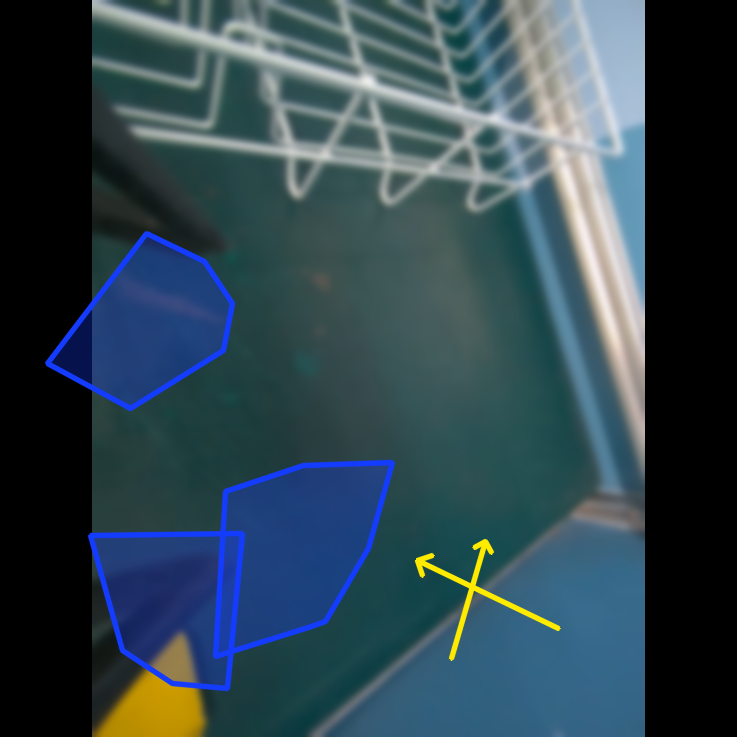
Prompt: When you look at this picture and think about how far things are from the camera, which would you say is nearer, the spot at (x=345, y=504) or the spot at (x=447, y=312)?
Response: The spot at (x=345, y=504).

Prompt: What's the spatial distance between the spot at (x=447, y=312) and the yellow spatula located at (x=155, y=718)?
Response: 13.0 inches.

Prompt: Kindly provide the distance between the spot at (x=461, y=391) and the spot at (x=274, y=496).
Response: 7.1 inches.

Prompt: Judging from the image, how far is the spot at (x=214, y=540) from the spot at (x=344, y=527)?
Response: 3.1 inches.

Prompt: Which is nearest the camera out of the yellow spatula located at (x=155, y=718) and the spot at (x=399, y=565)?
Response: The yellow spatula located at (x=155, y=718).

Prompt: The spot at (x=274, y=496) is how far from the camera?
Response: 8.1 inches.

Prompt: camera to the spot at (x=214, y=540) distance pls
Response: 7.3 inches.

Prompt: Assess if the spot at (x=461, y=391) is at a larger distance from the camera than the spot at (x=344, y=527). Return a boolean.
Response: True

